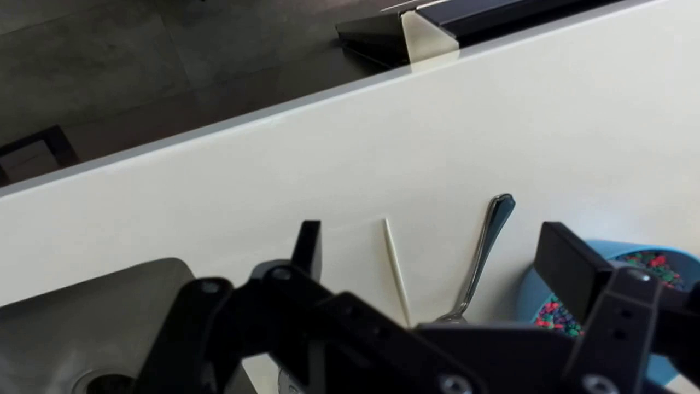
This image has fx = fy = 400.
[request] How far is pixel (58, 207) from where the picture was taken (cm)?
[reply] 30.3
[request] How far is pixel (632, 272) from where the picture was taken (cm)?
[reply] 11.6
[request] How far is pixel (361, 282) from where the picture was taken (cm)?
[reply] 36.2
[request] How far is pixel (18, 345) from where the picture was taken (cm)?
[reply] 54.2
[request] How far is pixel (6, 276) from where the picture was taken (cm)?
[reply] 32.0
[request] How far is pixel (344, 129) from where the picture was taken (cm)?
[reply] 30.1
[request] Tell me the distance between pixel (58, 207) and pixel (361, 282). Use cm.
[reply] 24.7
[request] For this image, determine the depth of pixel (79, 29). Use cm.
[reply] 104.0
